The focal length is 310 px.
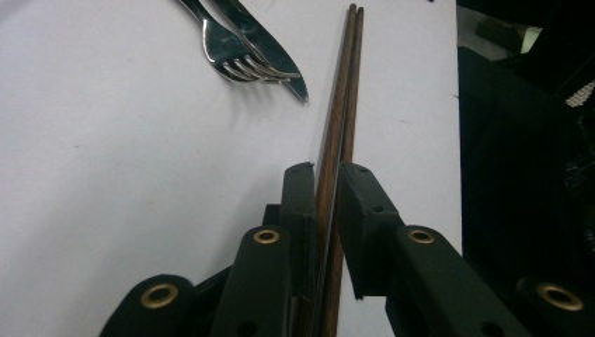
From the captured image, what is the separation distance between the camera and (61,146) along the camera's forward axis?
122 mm

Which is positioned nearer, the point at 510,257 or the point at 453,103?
the point at 453,103

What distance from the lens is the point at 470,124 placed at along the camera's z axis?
0.896 feet

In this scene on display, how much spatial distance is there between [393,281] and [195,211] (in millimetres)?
81

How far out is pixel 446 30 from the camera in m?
0.211

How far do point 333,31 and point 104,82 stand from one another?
0.429 ft

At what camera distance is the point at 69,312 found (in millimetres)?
96

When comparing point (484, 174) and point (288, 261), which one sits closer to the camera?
point (288, 261)

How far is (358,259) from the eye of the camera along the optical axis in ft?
0.246

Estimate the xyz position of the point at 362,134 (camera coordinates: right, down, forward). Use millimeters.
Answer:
(33, -17, 154)

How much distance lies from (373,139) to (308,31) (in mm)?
83

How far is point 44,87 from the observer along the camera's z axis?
13.4 centimetres

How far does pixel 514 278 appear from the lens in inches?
8.33

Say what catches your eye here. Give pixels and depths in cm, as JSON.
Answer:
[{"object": "brown chopsticks", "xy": [337, 141], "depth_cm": 14.2}]

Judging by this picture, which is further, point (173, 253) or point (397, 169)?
point (397, 169)

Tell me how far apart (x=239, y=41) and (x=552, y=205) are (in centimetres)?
23.9

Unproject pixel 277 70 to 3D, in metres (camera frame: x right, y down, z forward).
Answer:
(-0.011, -0.051, 0.158)

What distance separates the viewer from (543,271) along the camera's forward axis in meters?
0.203
